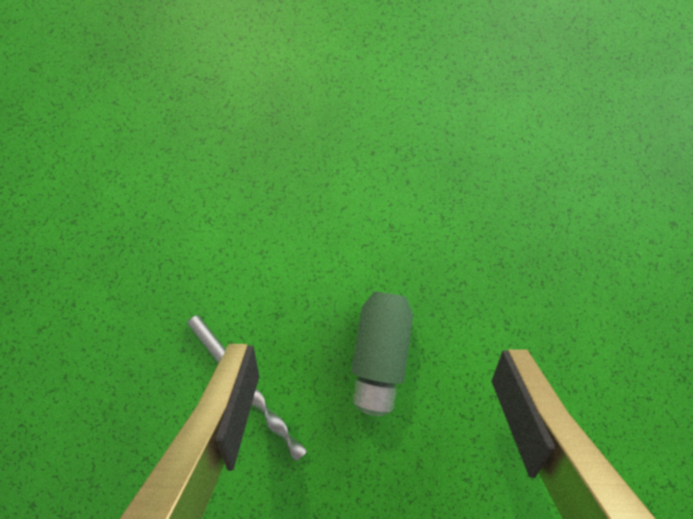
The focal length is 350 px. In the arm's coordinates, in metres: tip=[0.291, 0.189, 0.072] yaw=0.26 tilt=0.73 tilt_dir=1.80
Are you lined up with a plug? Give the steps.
Plug: pixel (381, 352)
Where the gripper would land if it went straight down: (374, 360)
Offset right in the picture ≈ 0.003 m
Offset up in the picture ≈ 0.003 m
Picture right, in the arm's axes = (cos(yaw), sin(yaw)) = (cos(0.26), sin(0.26)) = (0.966, 0.257)
Picture up, in the arm's axes = (-sin(yaw), cos(yaw)) = (-0.257, 0.966)
Move = offset right × picture right + offset up × picture up = 0.003 × (0.966, 0.257) + 0.003 × (-0.257, 0.966) = (0.002, 0.004) m
Target = tip + move = (0.291, 0.189) + (0.002, 0.004) = (0.293, 0.193) m
Distance to move = √(0.002² + 0.004²) = 0.004 m
Lined up (within 0.02 m)? 0.004 < 0.02, so yes
